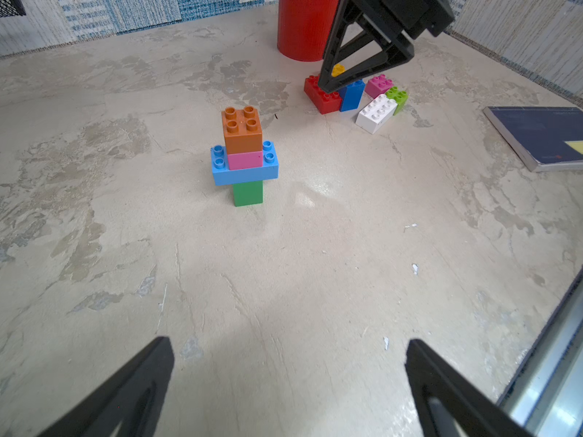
- Would you mind estimating how wide the orange brick at (241, 122) is in cm? Digits only.
= 3.0
- Which sits in front relative to the camera, the blue brick at (226, 176) or the dark notebook?
= blue brick
- What's the distance from my viewpoint to the orange brick at (241, 122) in cm? Digits only.
= 20.0
